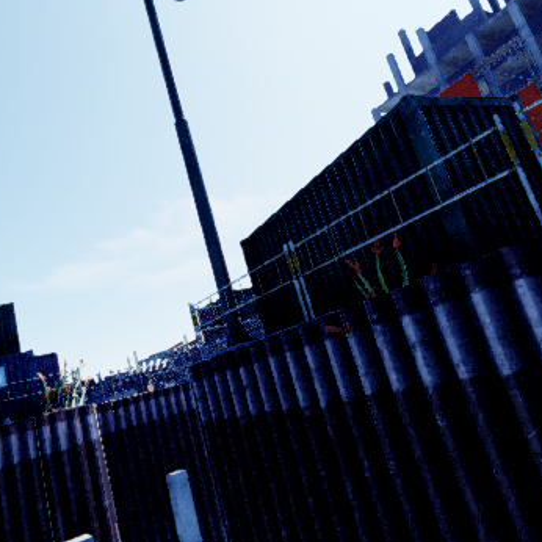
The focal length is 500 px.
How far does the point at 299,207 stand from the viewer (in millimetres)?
10021

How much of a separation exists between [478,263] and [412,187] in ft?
6.91

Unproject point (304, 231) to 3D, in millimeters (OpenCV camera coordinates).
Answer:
(619, -813, 9963)

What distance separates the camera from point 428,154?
280 inches

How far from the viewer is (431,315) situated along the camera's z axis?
6.36 meters

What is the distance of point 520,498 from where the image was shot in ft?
18.6

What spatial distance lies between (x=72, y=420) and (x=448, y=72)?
5030cm

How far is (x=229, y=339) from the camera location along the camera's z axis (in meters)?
11.4

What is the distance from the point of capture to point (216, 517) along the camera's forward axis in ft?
75.0

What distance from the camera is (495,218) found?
7398 mm

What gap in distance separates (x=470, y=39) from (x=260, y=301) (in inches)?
1770

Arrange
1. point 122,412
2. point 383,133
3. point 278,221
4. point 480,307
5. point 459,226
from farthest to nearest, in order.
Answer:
point 122,412 > point 278,221 > point 383,133 > point 459,226 > point 480,307

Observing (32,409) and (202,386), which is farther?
(32,409)

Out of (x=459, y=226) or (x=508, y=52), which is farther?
(x=508, y=52)

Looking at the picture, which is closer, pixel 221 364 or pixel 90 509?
pixel 221 364

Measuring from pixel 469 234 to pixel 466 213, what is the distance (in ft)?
1.33

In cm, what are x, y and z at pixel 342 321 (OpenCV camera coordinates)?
(101, 73, 755)

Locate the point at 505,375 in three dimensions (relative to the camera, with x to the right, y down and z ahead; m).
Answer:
(2.43, 1.08, 5.58)

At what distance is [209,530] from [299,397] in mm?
17382

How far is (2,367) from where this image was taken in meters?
18.3

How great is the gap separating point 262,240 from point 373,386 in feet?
17.2

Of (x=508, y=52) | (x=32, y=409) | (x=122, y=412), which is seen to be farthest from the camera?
(x=508, y=52)

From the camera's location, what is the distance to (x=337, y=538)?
814 cm
